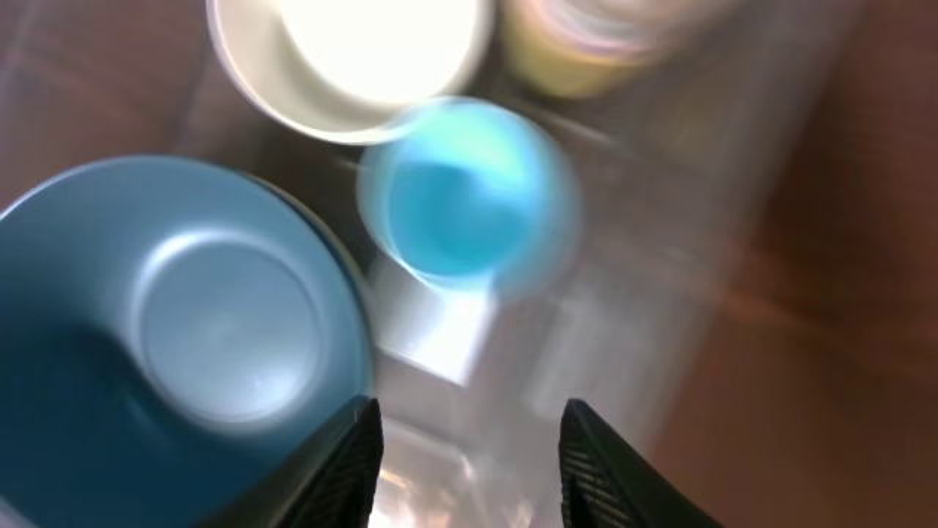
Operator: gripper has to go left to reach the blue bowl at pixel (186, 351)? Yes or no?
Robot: yes
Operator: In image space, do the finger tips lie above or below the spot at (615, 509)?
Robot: above
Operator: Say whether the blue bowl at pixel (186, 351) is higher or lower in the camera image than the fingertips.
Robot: higher
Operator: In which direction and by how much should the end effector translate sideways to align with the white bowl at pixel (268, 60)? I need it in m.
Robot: 0.095 m to the left
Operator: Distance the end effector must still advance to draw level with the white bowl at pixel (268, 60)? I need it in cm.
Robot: 17.5 cm
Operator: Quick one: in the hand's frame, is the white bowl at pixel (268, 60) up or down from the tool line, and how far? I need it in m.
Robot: 0.065 m up
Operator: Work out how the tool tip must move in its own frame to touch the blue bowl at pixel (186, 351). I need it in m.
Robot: 0.151 m to the left, 0.079 m down, 0.140 m forward
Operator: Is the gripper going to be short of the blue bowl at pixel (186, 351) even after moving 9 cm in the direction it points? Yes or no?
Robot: yes
